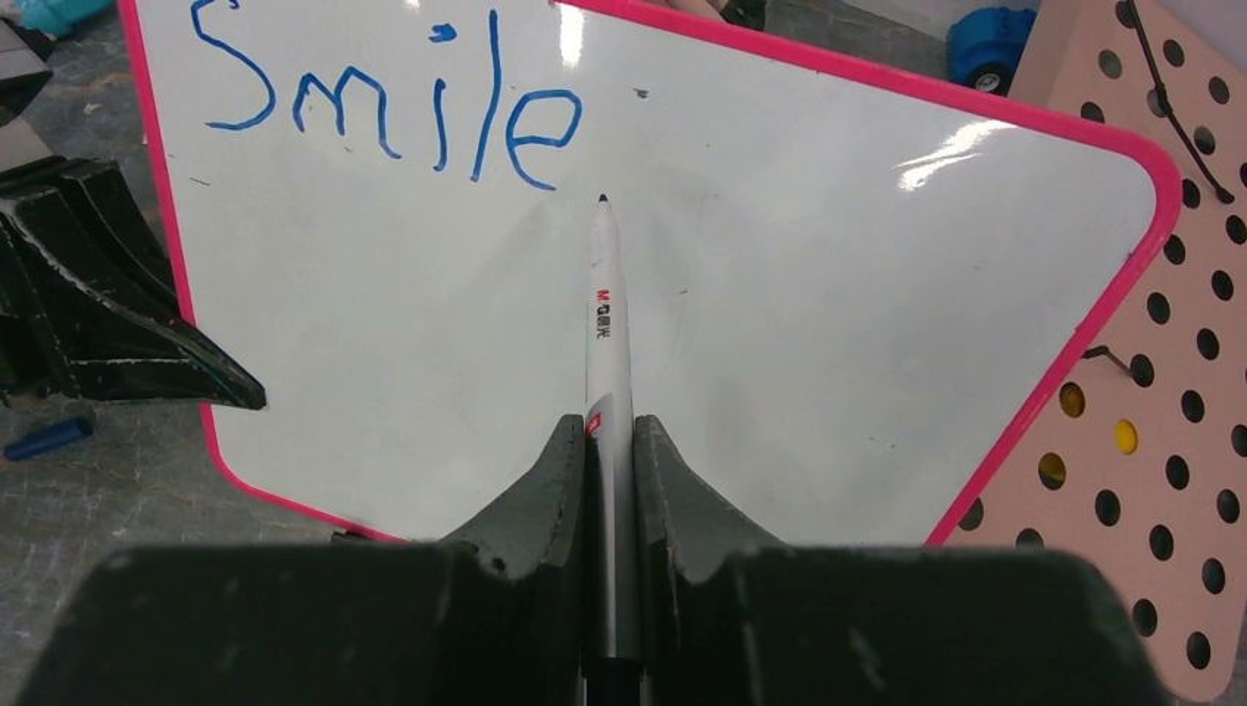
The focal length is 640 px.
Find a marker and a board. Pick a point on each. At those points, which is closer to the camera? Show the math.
Marker: at (612, 669), depth ~ 8.8 cm
Board: at (894, 231), depth ~ 19.8 cm
Comparison: 8.8 < 19.8
Closer: marker
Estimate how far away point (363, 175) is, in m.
0.23
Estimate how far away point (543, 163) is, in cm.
21.4
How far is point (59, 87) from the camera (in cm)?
43.4
